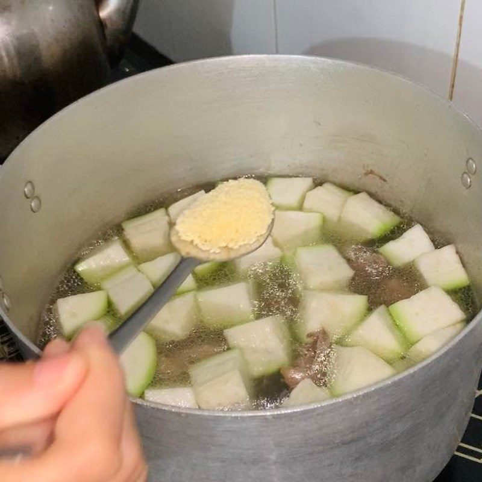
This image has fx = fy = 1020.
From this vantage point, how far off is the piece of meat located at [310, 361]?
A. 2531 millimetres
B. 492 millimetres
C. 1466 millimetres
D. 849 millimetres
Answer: B. 492 millimetres
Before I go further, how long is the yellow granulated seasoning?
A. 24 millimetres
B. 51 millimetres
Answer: B. 51 millimetres
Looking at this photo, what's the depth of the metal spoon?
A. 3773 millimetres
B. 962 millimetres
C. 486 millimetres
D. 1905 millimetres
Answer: C. 486 millimetres
